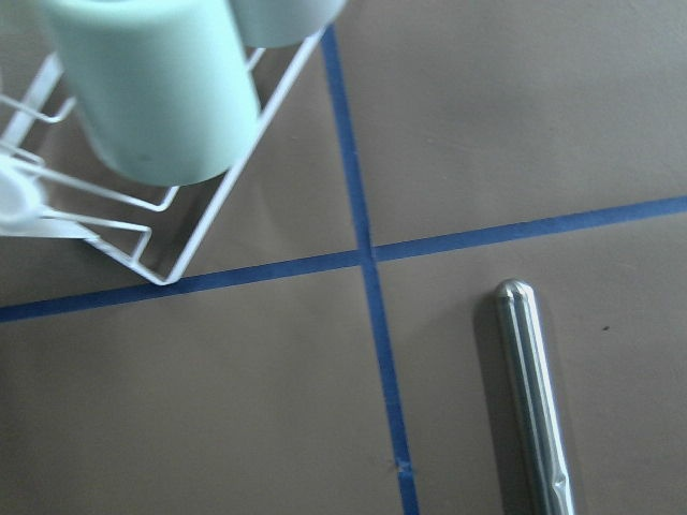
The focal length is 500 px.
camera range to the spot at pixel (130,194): 12.2 in.
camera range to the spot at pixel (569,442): 12.0 in.
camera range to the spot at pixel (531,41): 11.8 in.
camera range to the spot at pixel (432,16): 11.8 in.
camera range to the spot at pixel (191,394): 12.4 in.
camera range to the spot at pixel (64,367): 12.4 in.
